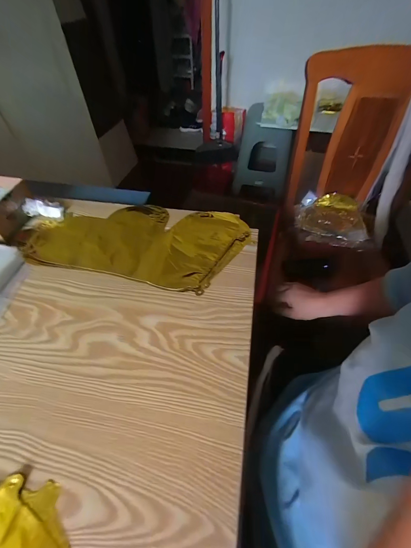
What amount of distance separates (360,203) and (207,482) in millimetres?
1034

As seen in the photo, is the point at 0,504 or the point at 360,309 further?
the point at 360,309

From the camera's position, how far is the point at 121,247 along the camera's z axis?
503mm

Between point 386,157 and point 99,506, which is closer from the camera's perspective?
point 99,506

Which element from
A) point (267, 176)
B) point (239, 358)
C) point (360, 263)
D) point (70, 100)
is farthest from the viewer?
point (267, 176)

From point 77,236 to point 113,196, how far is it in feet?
0.593

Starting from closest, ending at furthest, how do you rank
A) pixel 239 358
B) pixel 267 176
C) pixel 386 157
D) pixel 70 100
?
pixel 239 358 < pixel 386 157 < pixel 70 100 < pixel 267 176

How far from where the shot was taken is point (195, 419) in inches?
12.42

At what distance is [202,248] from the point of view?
50.8 cm

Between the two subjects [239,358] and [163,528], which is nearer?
[163,528]

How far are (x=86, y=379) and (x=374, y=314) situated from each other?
0.497 meters

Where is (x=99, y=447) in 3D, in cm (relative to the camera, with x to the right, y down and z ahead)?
(-12.4, 20.3, 29.9)

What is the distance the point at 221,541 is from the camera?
0.249 meters

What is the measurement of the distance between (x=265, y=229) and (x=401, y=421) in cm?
123.6

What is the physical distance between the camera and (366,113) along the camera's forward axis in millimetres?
840

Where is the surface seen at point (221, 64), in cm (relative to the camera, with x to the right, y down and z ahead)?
(8.8, -117.7, 143.6)

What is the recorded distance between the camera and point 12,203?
514mm

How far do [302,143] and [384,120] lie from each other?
27.7 centimetres

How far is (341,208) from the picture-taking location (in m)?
0.974

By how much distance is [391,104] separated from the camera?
2.740 ft

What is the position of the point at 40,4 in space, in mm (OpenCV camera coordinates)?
(-594, -971, 923)

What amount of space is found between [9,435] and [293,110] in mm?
2098

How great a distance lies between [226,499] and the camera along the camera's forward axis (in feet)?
0.876
